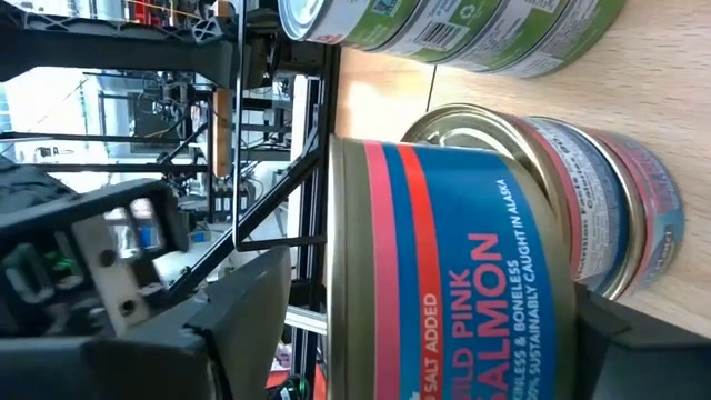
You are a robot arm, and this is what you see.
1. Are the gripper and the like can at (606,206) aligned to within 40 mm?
no
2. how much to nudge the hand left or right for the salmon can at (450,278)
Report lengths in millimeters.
right by 7 mm
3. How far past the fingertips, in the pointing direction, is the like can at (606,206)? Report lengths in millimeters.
11 mm
